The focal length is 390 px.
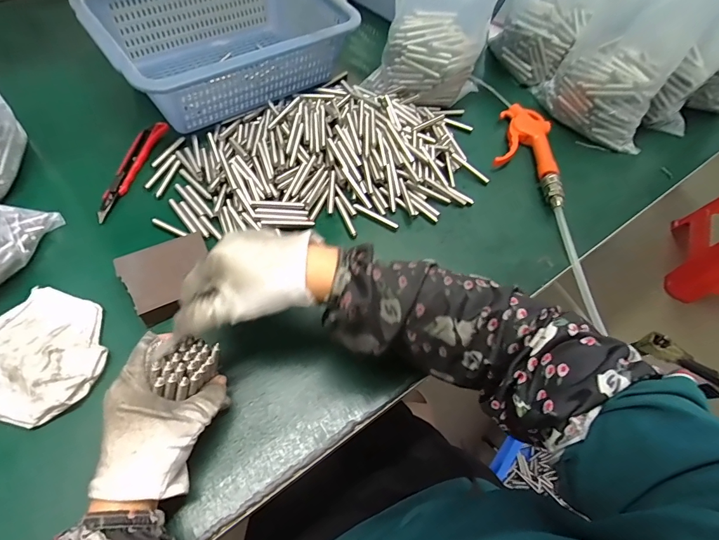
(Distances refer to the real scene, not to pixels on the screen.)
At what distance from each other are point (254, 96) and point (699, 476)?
56.7cm

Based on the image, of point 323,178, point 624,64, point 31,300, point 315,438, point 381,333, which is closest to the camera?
point 381,333

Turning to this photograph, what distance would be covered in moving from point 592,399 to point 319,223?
317 millimetres

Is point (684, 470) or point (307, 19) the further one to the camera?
point (307, 19)

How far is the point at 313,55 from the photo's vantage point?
21.62 inches

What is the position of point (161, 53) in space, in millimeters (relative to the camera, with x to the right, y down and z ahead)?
(-294, -321, 585)

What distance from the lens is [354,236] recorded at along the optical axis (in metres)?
0.44

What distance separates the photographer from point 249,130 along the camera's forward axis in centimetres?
51.0

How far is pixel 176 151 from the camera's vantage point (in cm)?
48.8

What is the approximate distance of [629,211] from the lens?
64.9cm

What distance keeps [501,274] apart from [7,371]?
0.48 m

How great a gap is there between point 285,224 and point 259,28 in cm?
41.7

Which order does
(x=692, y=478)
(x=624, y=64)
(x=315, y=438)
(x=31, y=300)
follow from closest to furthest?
(x=692, y=478)
(x=315, y=438)
(x=31, y=300)
(x=624, y=64)

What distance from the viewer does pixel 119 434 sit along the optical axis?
26.2cm

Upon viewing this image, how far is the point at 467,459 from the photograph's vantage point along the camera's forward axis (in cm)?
50.5

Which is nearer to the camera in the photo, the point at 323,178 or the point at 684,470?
the point at 684,470

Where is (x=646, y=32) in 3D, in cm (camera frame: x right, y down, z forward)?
(42.8, -35.5, 58.8)

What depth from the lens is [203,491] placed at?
11.96 inches

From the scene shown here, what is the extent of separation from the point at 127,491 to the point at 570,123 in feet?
2.28

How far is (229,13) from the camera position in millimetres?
621

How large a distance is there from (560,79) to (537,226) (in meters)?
0.26

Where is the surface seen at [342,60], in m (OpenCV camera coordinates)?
(-0.036, -0.439, 0.825)

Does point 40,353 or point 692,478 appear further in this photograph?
point 40,353
